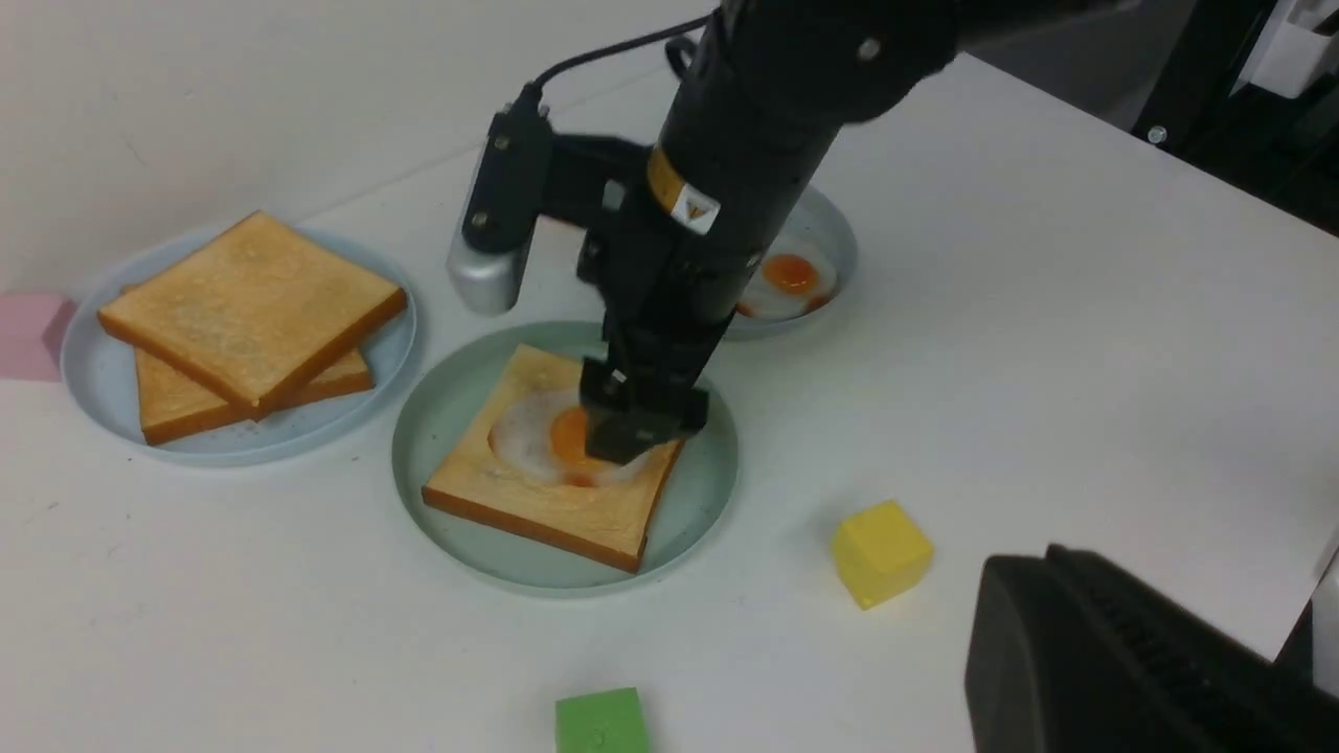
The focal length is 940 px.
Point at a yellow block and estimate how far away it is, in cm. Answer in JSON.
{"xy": [881, 545], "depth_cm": 46.4}
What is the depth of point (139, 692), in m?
0.417
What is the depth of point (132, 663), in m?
0.425
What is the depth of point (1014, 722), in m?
0.101
